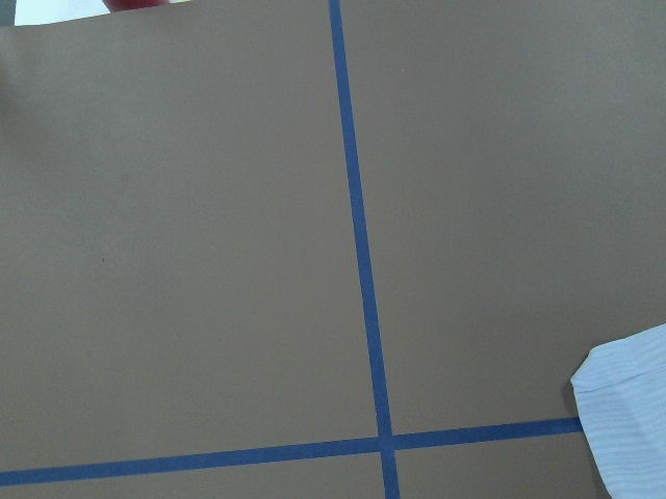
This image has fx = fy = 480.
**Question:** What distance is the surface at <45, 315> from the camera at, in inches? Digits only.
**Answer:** 15.3

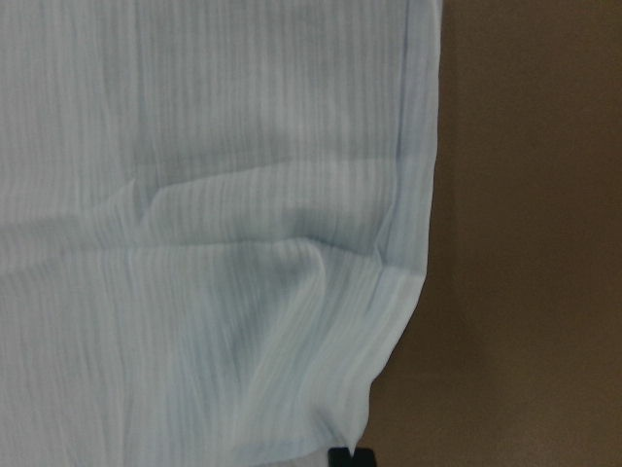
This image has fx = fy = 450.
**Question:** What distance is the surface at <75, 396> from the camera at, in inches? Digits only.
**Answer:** 8.6

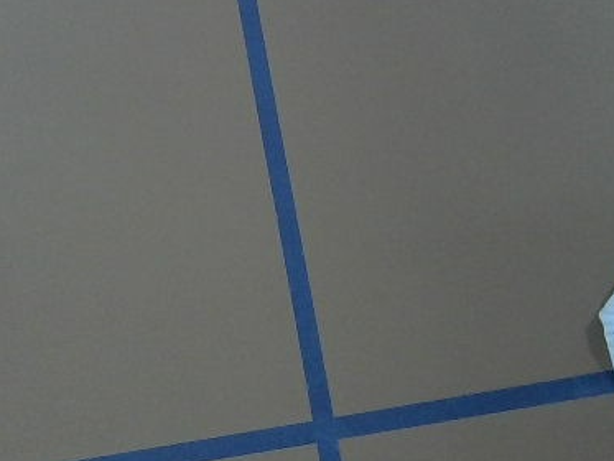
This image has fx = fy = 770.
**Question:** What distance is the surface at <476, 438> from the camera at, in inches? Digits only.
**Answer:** 14.2

